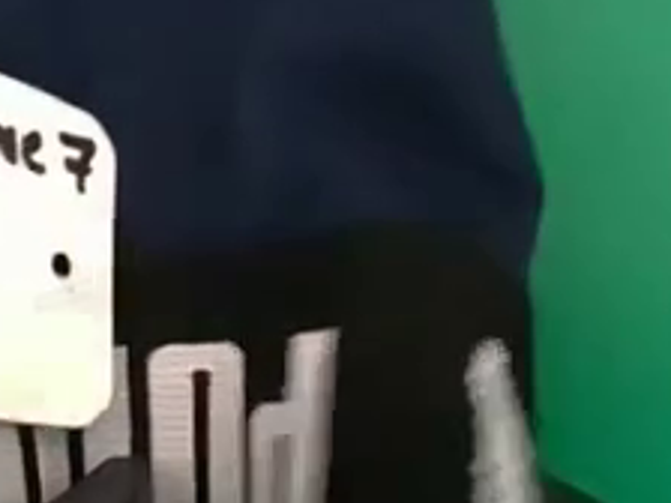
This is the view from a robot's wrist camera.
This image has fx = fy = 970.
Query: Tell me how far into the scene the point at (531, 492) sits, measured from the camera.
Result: 0.095 metres
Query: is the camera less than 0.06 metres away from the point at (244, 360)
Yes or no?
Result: No
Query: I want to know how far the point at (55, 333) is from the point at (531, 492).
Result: 0.051 metres
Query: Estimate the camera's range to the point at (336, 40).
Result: 0.114 metres
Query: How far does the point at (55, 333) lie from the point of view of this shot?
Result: 0.101 metres
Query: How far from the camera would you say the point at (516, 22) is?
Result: 0.120 metres
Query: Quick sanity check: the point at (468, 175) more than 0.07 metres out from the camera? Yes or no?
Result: Yes
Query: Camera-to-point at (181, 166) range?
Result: 0.109 metres
